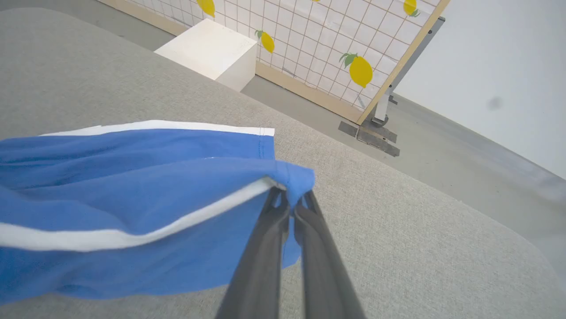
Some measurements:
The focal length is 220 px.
Query: What's the length of the vector from the spot at pixel (491,265) to the spot at pixel (169,96)? Use millimetres. Tell me briefly.
Result: I get 489 mm.
Query: Estimate the camera's range to the spot at pixel (491,265). Use millimetres. Tell me briefly.
Result: That's 272 mm.
Query: From the camera's point of view, which is nearer: the spot at pixel (466,306) or the spot at pixel (169,96)? Tell me briefly.
Result: It's the spot at pixel (466,306).
